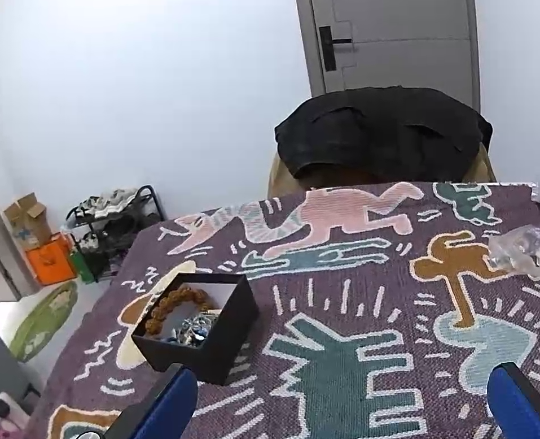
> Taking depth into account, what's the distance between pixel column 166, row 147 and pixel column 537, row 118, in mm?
1845 millimeters
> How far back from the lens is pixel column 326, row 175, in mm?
770 millimeters
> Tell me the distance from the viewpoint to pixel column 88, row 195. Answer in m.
2.145 meters
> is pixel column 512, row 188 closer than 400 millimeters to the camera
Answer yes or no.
No
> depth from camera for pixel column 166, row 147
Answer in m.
1.936 meters
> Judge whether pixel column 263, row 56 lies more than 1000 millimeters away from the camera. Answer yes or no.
Yes
